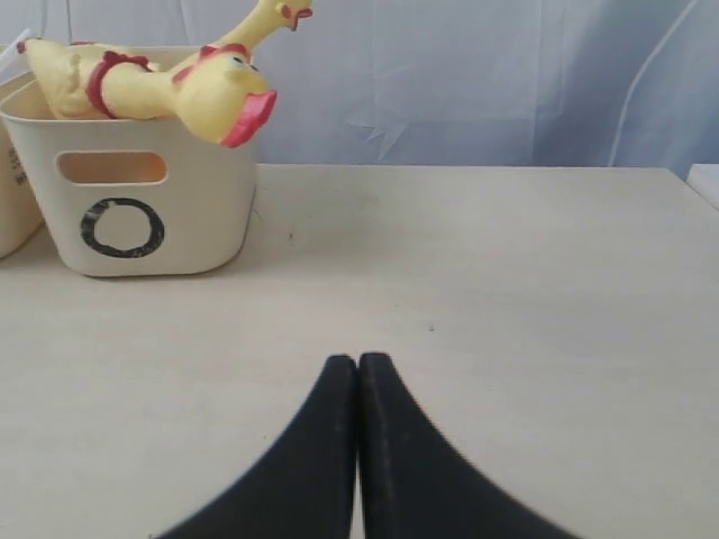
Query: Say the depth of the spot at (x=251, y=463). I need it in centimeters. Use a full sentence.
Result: From the viewpoint of this photo, the spot at (x=251, y=463) is 32.3 cm away.
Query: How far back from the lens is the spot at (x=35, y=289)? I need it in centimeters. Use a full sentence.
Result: The spot at (x=35, y=289) appears at a camera distance of 46.5 cm.
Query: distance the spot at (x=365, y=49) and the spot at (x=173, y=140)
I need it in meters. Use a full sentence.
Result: From the spot at (x=365, y=49) to the spot at (x=173, y=140) it is 0.406 m.
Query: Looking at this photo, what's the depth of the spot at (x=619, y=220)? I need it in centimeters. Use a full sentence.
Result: Measured from the camera, the spot at (x=619, y=220) is 57.7 cm away.
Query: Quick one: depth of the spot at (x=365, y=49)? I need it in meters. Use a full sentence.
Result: Seen from the camera, the spot at (x=365, y=49) lies at a depth of 0.739 m.
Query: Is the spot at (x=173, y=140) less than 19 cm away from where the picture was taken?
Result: Nope.
